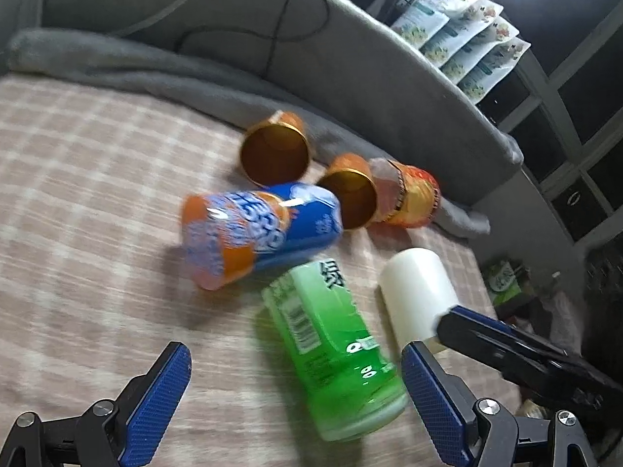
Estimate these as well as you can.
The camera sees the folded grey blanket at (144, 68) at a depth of 26.6 cm.
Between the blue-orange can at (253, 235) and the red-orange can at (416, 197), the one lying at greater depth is the red-orange can.
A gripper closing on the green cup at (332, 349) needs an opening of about 5.5 cm.
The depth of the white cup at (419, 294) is 26.0 cm.
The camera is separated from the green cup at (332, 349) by 18.0 cm.
